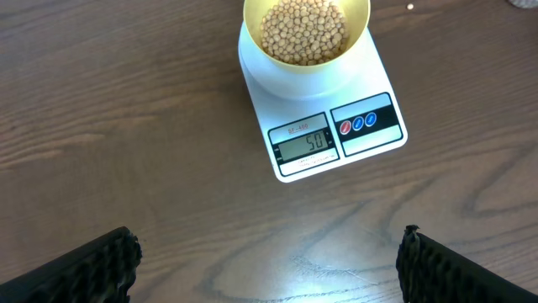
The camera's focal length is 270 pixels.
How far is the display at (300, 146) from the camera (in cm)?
29.9
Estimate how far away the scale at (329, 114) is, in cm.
30.2
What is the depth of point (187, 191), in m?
0.328
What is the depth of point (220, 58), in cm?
34.8
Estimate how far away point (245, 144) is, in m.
0.330
